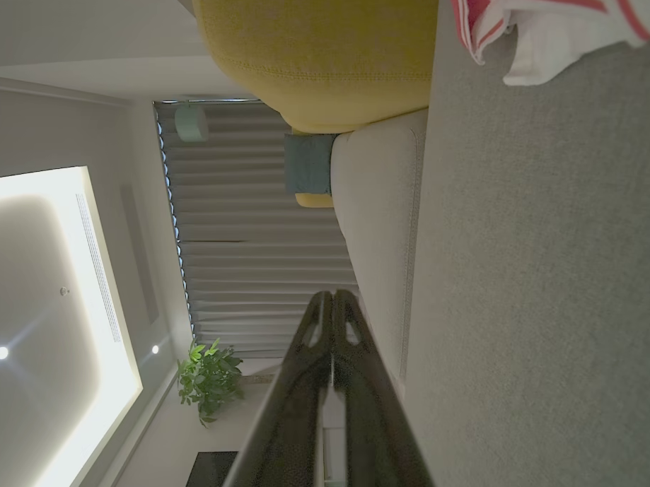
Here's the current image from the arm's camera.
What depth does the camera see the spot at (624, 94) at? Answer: 5.2in.
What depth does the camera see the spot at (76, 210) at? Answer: 113.2in.
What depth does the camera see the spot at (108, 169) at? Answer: 128.4in.
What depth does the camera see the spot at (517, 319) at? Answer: 7.7in.
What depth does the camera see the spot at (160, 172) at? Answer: 147.4in.
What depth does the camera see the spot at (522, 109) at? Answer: 7.7in.
